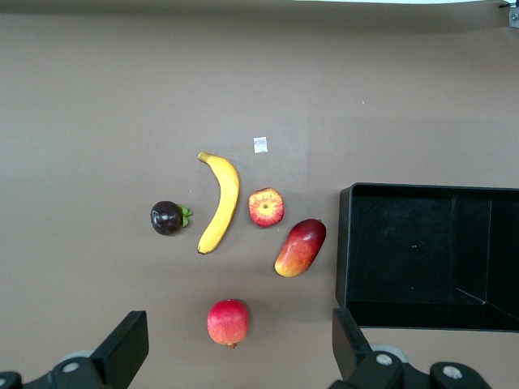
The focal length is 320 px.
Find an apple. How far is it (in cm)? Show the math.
Location: (265, 202)
Edge pixels: (264, 188), (268, 226)
Span in the image = √((268 − 264)² + (226 − 188)²) = 38 px
True span ≈ 6.7 cm
Distance from the camera = focal length × true span / span in the image = 320 × 6.7 / 38 = 56.4 cm
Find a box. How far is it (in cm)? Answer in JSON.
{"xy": [427, 254], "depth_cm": 61.2}
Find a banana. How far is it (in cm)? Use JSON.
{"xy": [222, 168], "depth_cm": 58.1}
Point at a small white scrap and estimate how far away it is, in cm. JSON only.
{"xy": [260, 142], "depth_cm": 60.6}
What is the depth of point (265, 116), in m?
0.604
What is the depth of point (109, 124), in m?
0.601
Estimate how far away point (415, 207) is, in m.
0.609
